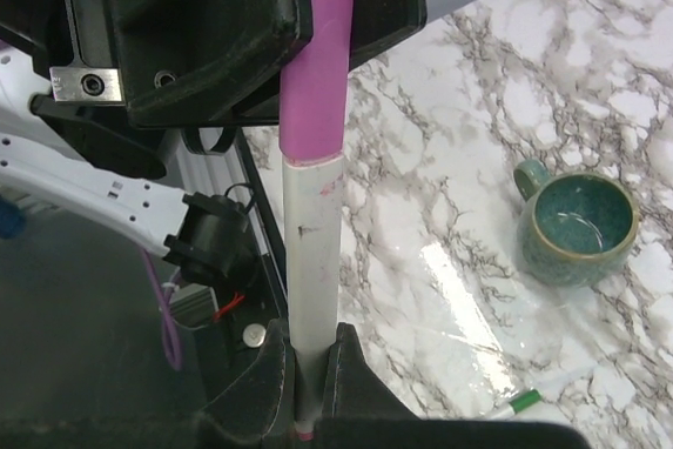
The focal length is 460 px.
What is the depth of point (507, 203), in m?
0.537
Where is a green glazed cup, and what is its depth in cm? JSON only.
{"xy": [578, 223], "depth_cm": 50.1}
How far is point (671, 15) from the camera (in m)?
0.572
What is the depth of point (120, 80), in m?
0.125
